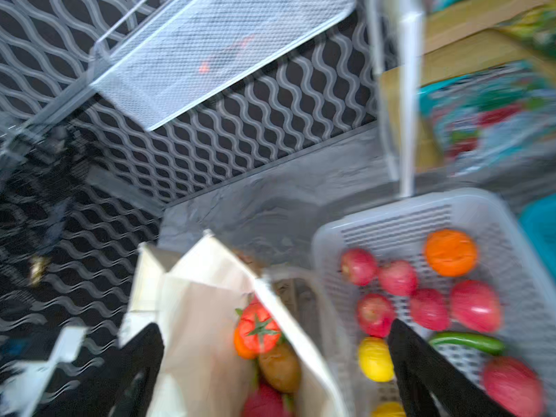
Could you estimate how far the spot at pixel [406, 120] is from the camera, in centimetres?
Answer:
24.5 cm.
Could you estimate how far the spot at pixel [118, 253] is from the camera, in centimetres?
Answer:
72.6 cm.
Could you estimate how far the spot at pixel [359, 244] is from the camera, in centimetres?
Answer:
43.1 cm.
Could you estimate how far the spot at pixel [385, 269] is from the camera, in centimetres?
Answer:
38.2 cm.
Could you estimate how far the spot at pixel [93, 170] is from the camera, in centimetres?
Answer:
69.6 cm.
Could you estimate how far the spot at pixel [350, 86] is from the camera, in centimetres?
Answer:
52.8 cm.
